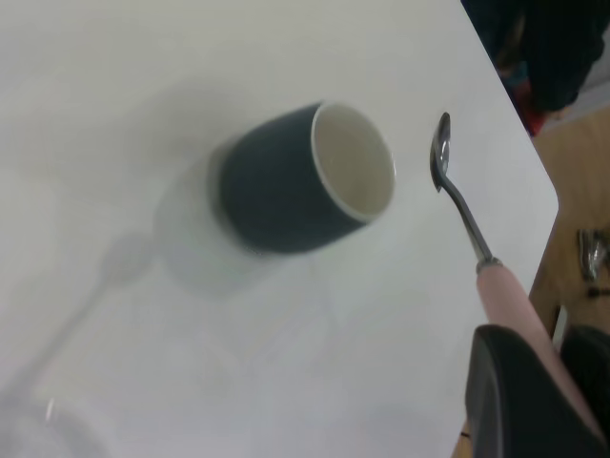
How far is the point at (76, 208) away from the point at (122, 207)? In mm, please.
27 millimeters.
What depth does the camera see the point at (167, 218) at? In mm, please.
356 millimeters.
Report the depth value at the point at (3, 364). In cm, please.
27.0 centimeters.
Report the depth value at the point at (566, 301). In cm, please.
268.0 centimeters.
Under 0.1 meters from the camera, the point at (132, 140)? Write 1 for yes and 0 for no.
0
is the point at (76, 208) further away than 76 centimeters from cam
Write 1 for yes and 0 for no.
0
